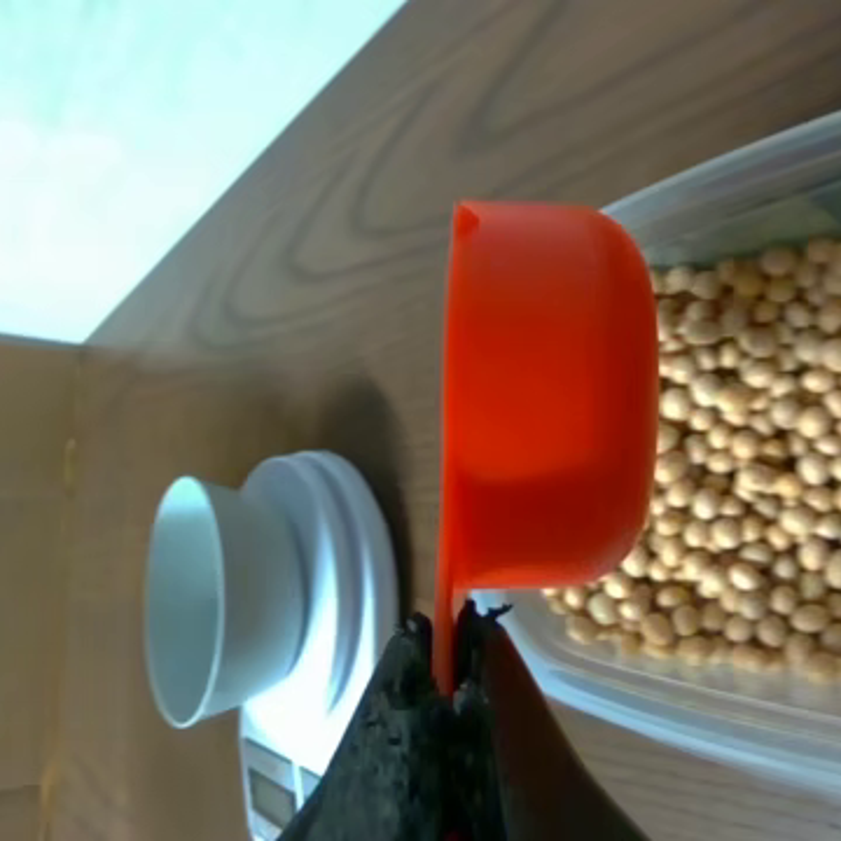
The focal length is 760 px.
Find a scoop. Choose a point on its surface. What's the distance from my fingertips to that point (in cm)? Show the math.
Where the fingertips would meet: at (425, 694), depth ≈ 9.5 cm
Scoop: at (552, 318), depth ≈ 9.5 cm
Forward = object depth − fingertip depth = 9.5 − 9.5 = 0.0 cm
Right of the fingertips ≈ 1.6 cm
Down from the fingertips ≈ -4.7 cm
Total distance = √(forward² + right² + down²) = √(0.0² + 1.6² + (-4.7)²) = 5.0 cm
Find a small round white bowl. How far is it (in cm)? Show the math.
Position in the image: (225, 582)
Edges: (225, 489), (225, 709)
Size in the image = 709 − 489 = 220 px
Physical size ≈ 9.8 cm
Depth = focal length × physical size ÷ size in the image = 760 × 9.8 ÷ 220 = 33.9 cm
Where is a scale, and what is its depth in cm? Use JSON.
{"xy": [307, 487], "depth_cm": 37.0}
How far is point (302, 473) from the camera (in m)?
0.379
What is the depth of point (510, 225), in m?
0.103
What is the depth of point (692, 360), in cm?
17.6
